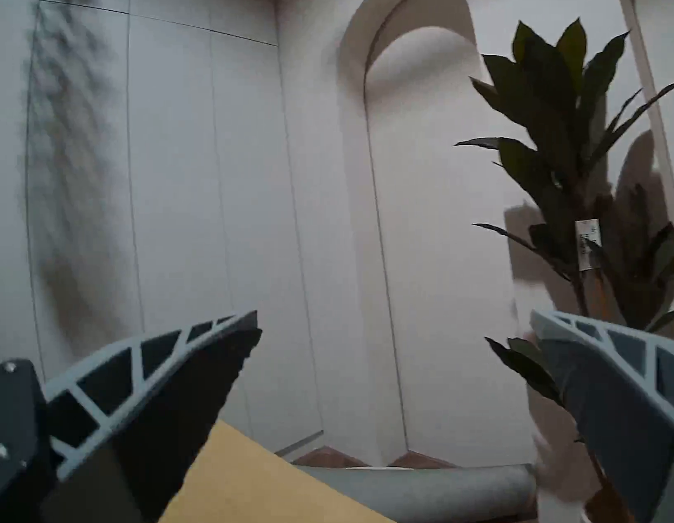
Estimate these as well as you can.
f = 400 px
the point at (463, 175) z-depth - 1.58 m
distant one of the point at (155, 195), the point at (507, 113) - The point at (155, 195)
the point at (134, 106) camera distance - 1.74 m
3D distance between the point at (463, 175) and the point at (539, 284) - 0.58 m
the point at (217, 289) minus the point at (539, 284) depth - 0.73 m
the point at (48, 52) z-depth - 1.53 m
